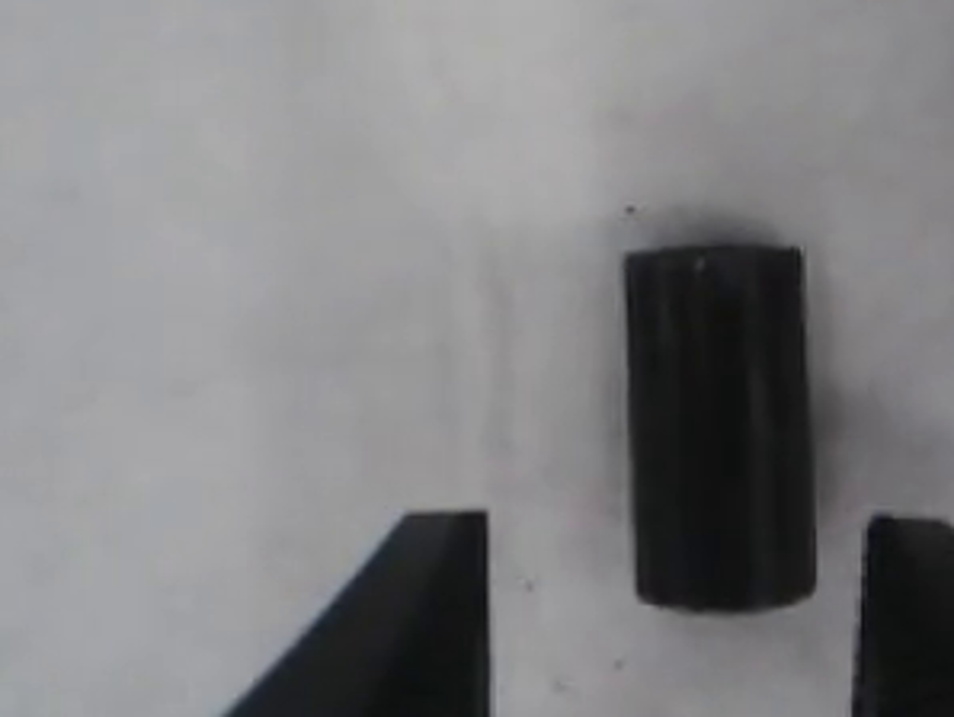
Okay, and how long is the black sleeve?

3.4cm

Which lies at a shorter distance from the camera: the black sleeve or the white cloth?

The black sleeve

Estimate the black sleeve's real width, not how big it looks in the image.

1.8cm

